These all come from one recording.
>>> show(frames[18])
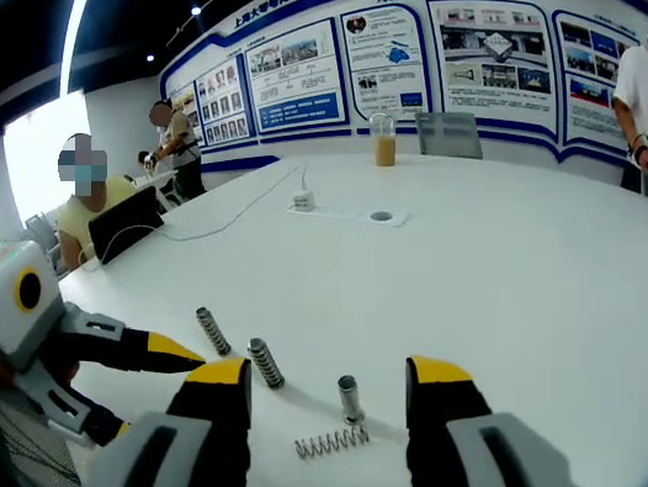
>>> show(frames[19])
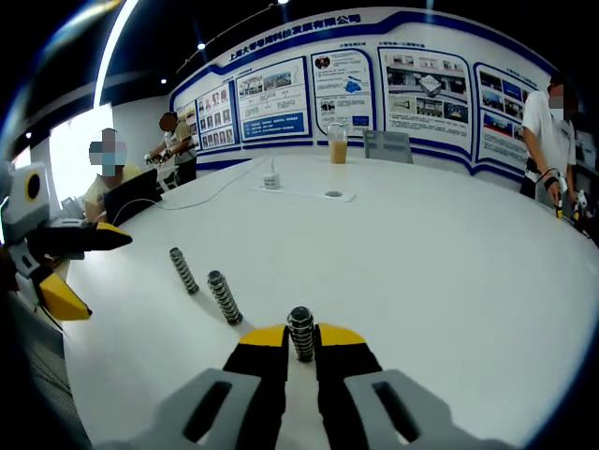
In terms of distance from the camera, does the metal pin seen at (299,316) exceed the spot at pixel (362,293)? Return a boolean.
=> False
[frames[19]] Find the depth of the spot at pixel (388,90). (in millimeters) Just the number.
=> 1448
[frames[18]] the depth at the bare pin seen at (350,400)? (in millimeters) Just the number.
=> 141
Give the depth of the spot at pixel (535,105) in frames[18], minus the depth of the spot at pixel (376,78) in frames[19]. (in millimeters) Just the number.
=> -217
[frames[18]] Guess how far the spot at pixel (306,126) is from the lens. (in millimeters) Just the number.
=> 2442
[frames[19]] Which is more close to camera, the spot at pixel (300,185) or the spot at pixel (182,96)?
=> spot at pixel (300,185)
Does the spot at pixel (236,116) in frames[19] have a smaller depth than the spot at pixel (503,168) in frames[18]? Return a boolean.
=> False
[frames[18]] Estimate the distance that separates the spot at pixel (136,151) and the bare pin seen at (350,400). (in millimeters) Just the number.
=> 5027
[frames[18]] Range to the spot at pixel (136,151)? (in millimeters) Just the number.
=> 3484
